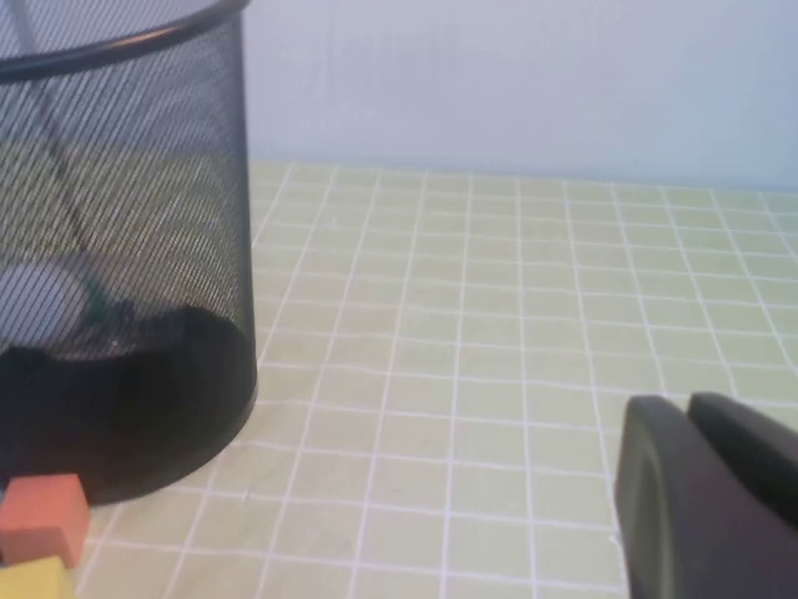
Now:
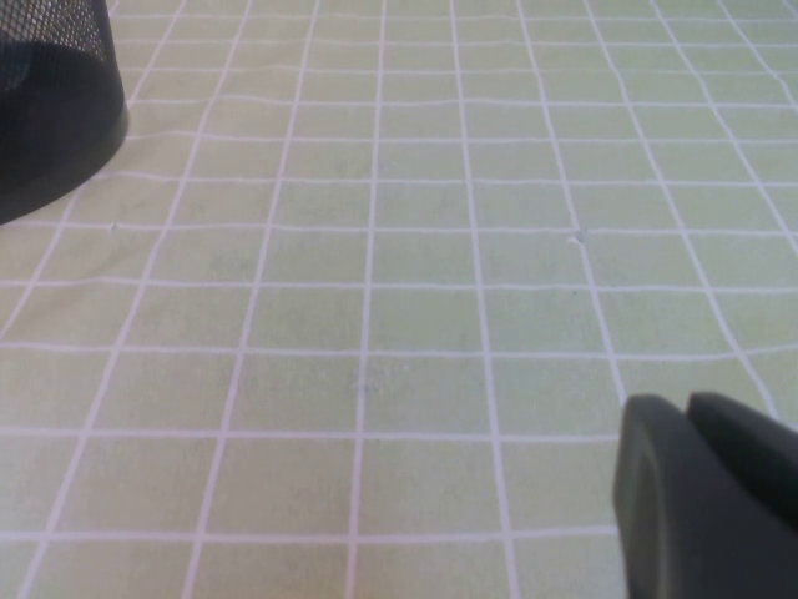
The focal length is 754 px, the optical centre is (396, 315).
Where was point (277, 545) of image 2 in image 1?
out of view
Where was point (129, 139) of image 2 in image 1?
[257, 404]
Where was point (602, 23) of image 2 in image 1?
[648, 301]
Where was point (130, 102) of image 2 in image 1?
[258, 365]
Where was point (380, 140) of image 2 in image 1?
[457, 418]
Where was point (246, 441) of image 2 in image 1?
out of view
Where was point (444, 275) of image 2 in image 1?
[505, 567]
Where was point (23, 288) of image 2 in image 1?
[178, 555]
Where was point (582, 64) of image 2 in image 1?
[629, 346]
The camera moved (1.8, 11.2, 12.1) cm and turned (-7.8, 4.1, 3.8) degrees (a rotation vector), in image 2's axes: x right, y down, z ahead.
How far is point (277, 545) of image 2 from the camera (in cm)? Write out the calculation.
Match in image 1: out of view, so can't triangulate
Depth: about 27.5 cm
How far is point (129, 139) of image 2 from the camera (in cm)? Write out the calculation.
Match in image 1: (257, 404)
Lens distortion: small
Corrected for the turn = (257, 404) rotated by (7.8, -4.1, -3.8) degrees = (205, 312)
Parallax in y = 312 - 139 = 173 px
Pixels from centre = 312 - 315 = -3 px
Depth = (focal length * move down - pixels from centre * move ahead) / parallax = (754 * 11.2 - (-3) * 12.1) / 173 = (8444.8 - (-36.3)) / 173 = 8481.1 / 173 = 49.0 cm
